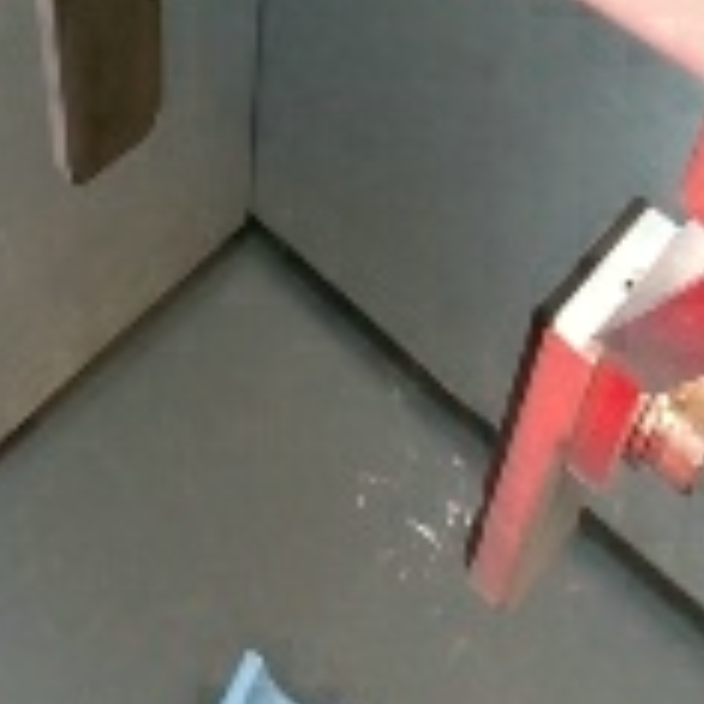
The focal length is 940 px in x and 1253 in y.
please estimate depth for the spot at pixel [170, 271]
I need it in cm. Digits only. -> 38.6
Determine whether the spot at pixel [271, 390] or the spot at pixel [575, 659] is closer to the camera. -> spot at pixel [575, 659]
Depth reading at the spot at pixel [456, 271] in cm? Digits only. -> 37.3
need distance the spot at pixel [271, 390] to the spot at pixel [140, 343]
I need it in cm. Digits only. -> 5.7
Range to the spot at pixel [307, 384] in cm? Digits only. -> 37.7
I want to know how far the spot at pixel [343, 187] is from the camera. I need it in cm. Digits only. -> 39.5
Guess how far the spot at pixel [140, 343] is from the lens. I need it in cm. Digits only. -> 38.0
